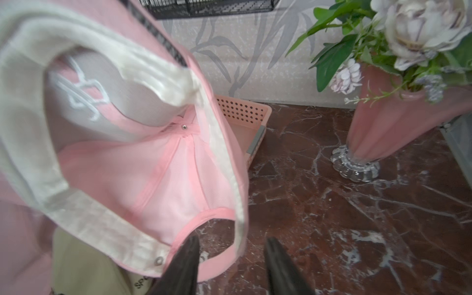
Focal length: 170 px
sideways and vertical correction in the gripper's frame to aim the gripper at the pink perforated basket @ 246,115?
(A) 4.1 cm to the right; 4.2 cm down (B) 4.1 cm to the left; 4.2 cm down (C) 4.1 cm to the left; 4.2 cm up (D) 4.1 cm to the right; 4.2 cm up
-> (A) 4.1 cm to the right; 4.2 cm down
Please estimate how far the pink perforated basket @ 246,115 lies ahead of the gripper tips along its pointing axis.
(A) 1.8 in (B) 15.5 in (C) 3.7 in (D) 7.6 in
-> (B) 15.5 in
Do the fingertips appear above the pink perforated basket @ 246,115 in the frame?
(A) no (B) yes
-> (A) no
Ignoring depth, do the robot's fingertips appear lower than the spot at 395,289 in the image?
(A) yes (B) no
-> (B) no
